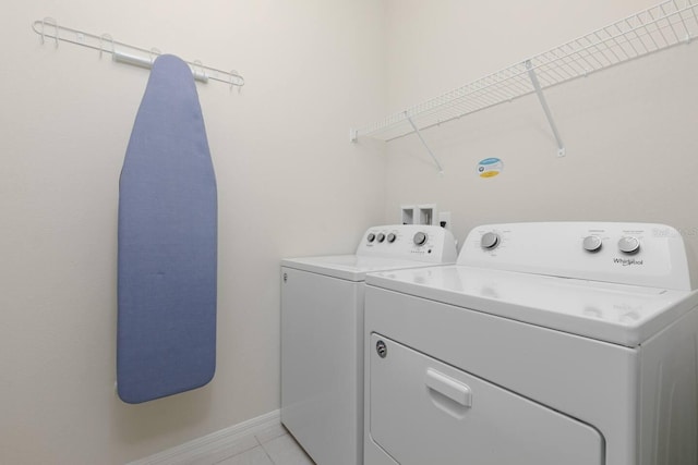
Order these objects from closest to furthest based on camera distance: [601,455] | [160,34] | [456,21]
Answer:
1. [601,455]
2. [160,34]
3. [456,21]

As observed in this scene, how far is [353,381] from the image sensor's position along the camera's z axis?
1049mm

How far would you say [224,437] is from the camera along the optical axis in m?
1.42

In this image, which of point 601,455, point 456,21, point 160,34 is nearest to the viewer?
point 601,455

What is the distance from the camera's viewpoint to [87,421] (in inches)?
45.4

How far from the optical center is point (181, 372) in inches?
46.7

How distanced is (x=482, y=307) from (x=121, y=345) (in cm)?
121

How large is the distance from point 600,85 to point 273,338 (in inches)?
70.4

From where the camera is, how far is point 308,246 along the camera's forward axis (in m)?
1.70

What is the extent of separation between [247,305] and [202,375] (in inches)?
14.0

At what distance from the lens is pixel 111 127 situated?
1.19 metres

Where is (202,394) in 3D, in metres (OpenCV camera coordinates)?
(-0.67, 0.75, 1.39)

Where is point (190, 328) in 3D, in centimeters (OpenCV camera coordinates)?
(-63, 38, 121)

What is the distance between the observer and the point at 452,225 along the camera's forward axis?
1626 millimetres

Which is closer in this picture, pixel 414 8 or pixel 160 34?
pixel 160 34

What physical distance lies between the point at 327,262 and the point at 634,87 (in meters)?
1.31

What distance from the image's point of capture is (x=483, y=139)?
1.50m

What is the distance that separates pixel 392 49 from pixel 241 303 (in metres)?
1.86

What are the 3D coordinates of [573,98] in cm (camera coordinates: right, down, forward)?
(89, -53, 119)

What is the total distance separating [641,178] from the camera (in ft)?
3.42

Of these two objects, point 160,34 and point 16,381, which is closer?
point 16,381

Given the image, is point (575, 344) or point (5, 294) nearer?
point (575, 344)

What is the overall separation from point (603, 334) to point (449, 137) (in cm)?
136
